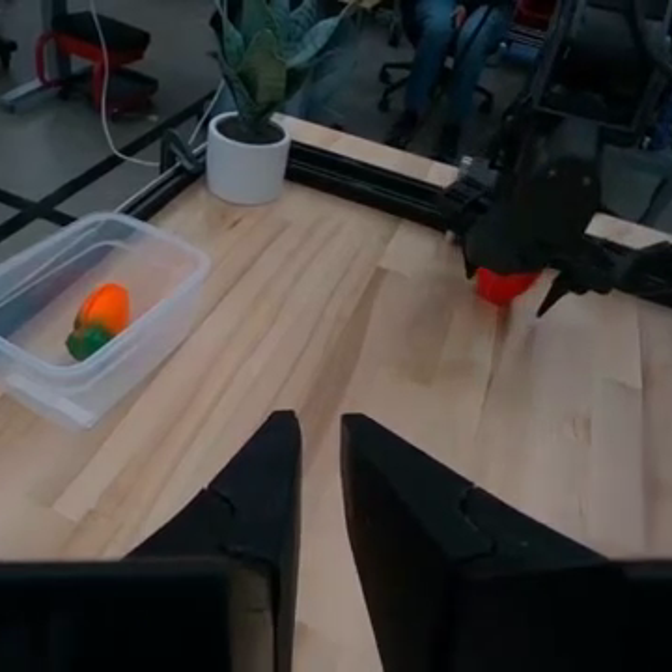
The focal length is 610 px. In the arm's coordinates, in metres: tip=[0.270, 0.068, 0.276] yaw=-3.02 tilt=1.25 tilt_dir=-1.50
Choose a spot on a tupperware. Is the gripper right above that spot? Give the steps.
Tupperware: at (81, 312)
Spot straight below the gripper: below the image
Gap right in the image ~ -0.128 m
Gap up in the image ~ 0.323 m
Image right, in the arm's axes = (cos(yaw), sin(yaw)) = (cos(-3.02), sin(-3.02)) = (-0.993, -0.121)
Image up, in the arm's axes = (-sin(yaw), cos(yaw)) = (0.121, -0.993)
Move = gap right * image right + gap up * image up = -0.128 * (-0.993, -0.121) + 0.323 * (0.121, -0.993) = (0.166, -0.305) m
Target = tip + move = (0.270, 0.068) + (0.166, -0.305) = (0.436, -0.237) m
Length of the move = sqrt(0.166**2 + (-0.305)**2) = 0.347 m
Lined up (within 0.02 m)? 0.347 >= 0.02, so no
